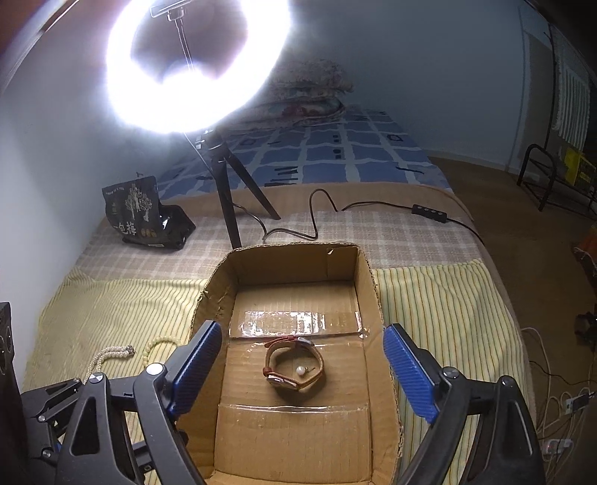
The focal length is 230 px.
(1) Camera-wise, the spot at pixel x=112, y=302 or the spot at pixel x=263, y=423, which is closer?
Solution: The spot at pixel x=263, y=423.
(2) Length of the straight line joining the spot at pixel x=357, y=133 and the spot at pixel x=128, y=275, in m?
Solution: Around 0.90 m.
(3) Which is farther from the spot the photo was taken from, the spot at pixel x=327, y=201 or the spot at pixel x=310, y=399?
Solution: The spot at pixel x=327, y=201.
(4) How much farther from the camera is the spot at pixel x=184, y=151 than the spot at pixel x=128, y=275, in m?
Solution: Around 0.56 m.
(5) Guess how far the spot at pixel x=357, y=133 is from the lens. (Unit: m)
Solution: Around 0.80 m.
